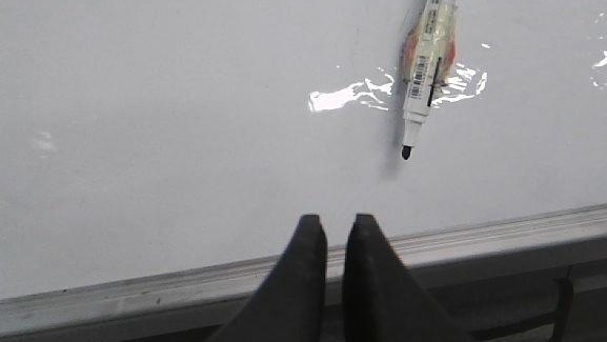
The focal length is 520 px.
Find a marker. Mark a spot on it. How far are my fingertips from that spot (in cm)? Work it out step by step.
Where the fingertips would meet: at (335, 251), depth ~ 11.6 cm
Marker: at (431, 43), depth ~ 27.8 cm
Ahead = object depth - fingertip depth = 27.8 - 11.6 = 16.2 cm
Right of the fingertips ~ 5.1 cm
Down from the fingertips ~ -6.6 cm
Straight-line distance = sqrt(ahead**2 + right**2 + down**2) = sqrt(16.2**2 + 5.1**2 + (-6.6)**2) = 18.2 cm
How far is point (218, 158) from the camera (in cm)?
28.5
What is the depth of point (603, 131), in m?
0.31
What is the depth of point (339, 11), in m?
0.29
